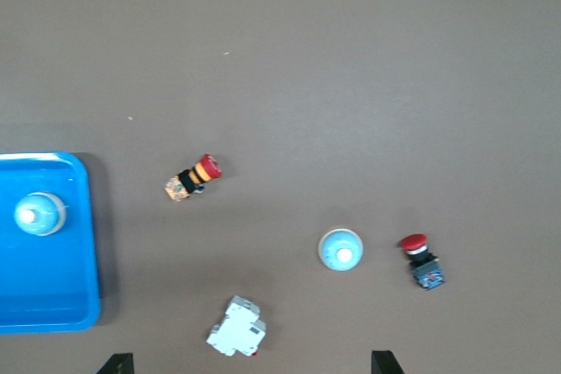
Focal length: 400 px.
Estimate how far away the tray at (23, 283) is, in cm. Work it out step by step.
Real size ≈ 26.0 cm
Opposite edges: (16, 154), (22, 332)
Size in the image = sqrt((22 - 16)^2 + (332 - 154)^2) = 178 px
Depth = focal length * real size / size in the image = 400 * 26.0 / 178 = 58.4 cm
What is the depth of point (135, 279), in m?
0.616
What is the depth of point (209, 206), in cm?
60.2
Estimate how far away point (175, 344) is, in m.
0.630
